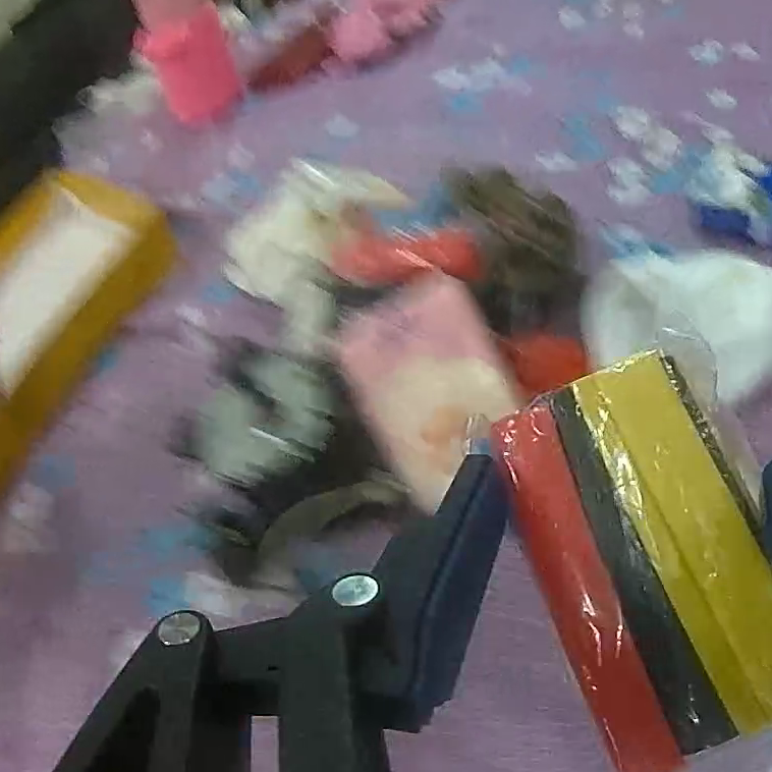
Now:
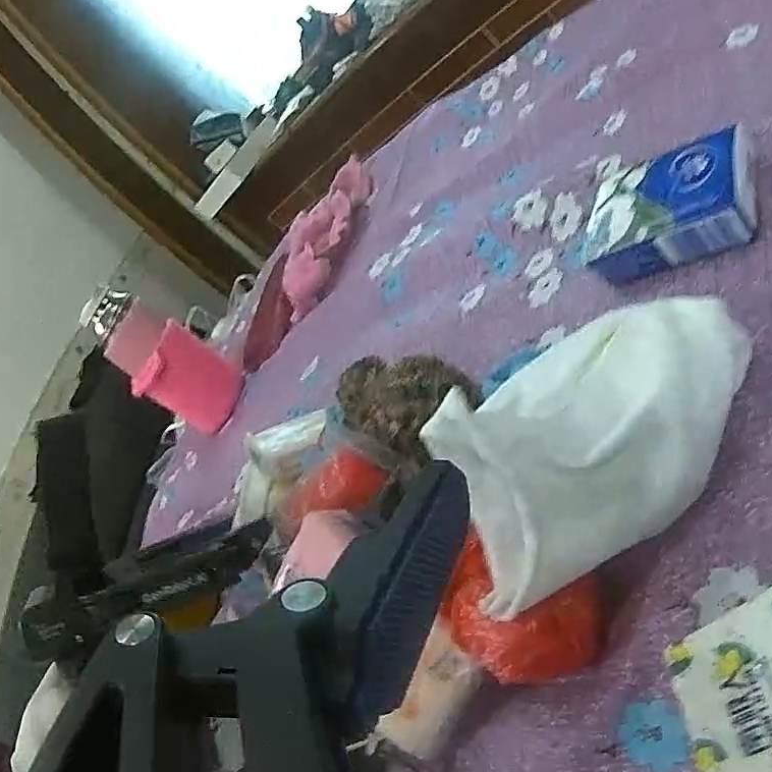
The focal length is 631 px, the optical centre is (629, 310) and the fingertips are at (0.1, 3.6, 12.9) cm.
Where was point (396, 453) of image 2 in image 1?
[510, 260]
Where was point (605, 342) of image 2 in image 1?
[730, 275]
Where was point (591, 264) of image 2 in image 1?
[689, 201]
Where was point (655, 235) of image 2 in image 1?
[758, 217]
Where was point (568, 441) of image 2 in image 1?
[692, 327]
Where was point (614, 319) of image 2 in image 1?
[738, 264]
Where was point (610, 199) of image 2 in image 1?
[730, 168]
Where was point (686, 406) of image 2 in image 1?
[768, 349]
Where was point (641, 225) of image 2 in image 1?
[752, 204]
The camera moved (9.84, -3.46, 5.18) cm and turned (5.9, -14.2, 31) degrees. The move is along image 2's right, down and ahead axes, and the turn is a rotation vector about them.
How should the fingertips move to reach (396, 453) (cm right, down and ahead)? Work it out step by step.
In image 1: (510, 260)
Lens distortion: large, but it mostly cancels out here
Corrected for the turn = (510, 260) rotated by (-5.9, 14.2, -31) degrees = (669, 349)
Parallax in x = 669 − 396 = 273 px
Pixels from centre = 669 − 629 = 40 px
Depth = (focal length × move right − pixels from centre × move ahead) ÷ parallax = (631 × 9.84 − 40 × 5.18) ÷ 273 = (6209.04 − 207.2) ÷ 273 = 6001.84 ÷ 273 = 22.0 cm
Right of the camera ≈ -8.7 cm
Down from the camera ≈ 5.4 cm
Offset = (right, down, depth) − fingertips = (-8.7, 5.4, 22.0) − (0.1, 3.6, 12.9) = (-8.8, 1.8, 9.1) cm
Would closing now pinch that exact spot? no
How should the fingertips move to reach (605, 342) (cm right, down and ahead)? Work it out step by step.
In image 1: (730, 275)
Lens distortion: small
Corrected for the turn = (730, 275) rotated by (-5.9, 14.2, -31) degrees = (874, 244)
Parallax in x = 874 − 605 = 269 px
Pixels from centre = 874 − 629 = 245 px
Depth = (focal length × move right − pixels from centre × move ahead) ÷ parallax = (631 × 9.84 − 245 × 5.18) ÷ 269 = (6209.04 − 1269.1) ÷ 269 = 4939.94 ÷ 269 = 18.4 cm
Right of the camera = (x − centre x) × depth ÷ focal length = (605 − 629) × 18.4 ÷ 631 = -0.7 cm
Down from the camera = (y − centre y) × depth ÷ focal length = (342 − 310) × 18.4 ÷ 631 = 0.9 cm
Offset = (right, down, depth) − fingertips = (-0.7, 0.9, 18.4) − (0.1, 3.6, 12.9) = (-0.8, -2.7, 5.5) cm
Would closing now pinch that exact spot? no
